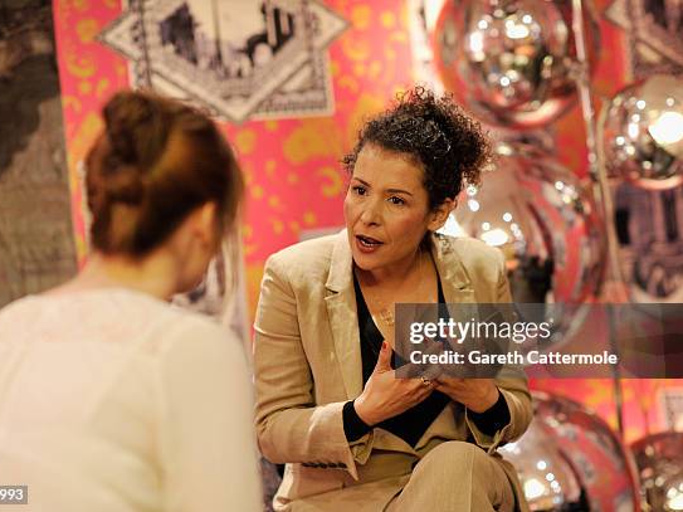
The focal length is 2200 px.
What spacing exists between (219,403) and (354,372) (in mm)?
1949

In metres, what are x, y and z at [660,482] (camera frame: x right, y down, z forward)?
(0.87, 0.62, 5.98)

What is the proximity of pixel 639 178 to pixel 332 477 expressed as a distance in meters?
2.14

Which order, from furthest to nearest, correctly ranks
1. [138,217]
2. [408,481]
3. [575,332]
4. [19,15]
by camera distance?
[19,15] → [575,332] → [408,481] → [138,217]

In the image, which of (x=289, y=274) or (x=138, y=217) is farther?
(x=289, y=274)

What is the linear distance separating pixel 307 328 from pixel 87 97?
8.98 ft

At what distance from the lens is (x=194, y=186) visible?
266 cm

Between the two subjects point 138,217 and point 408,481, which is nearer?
point 138,217

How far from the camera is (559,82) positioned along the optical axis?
6133 mm

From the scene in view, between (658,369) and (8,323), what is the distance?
254 centimetres

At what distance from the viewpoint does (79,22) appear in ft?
23.1

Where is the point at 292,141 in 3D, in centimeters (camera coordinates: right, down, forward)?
(-16, -38, 724)

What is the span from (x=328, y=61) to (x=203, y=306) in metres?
0.93

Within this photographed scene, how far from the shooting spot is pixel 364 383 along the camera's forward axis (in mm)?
4450

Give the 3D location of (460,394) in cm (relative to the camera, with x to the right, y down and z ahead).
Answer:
(23, 27, 430)

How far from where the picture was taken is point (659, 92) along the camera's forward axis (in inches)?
242

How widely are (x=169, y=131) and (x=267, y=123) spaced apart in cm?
454

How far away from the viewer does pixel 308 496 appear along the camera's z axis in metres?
4.48

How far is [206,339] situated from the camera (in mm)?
2487

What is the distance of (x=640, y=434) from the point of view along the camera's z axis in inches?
298

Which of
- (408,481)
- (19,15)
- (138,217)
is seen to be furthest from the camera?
(19,15)

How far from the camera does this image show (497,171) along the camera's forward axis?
5.96 metres

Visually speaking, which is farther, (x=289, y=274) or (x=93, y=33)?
(x=93, y=33)
